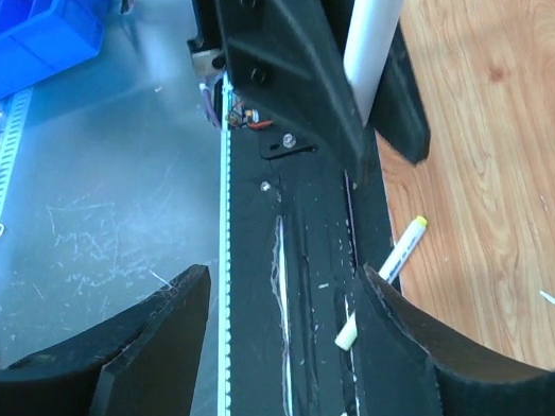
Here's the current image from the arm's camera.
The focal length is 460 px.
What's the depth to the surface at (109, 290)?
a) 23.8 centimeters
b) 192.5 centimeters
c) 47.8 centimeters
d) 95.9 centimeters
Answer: c
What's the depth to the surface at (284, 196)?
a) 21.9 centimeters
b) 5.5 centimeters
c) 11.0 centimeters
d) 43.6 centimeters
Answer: d
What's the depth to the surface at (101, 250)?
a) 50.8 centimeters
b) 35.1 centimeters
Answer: a
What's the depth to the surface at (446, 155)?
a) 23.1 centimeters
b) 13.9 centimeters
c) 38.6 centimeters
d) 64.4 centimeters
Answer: c
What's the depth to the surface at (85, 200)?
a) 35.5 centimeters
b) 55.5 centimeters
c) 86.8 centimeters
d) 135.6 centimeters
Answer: b
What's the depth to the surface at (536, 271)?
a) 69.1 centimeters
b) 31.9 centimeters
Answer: b
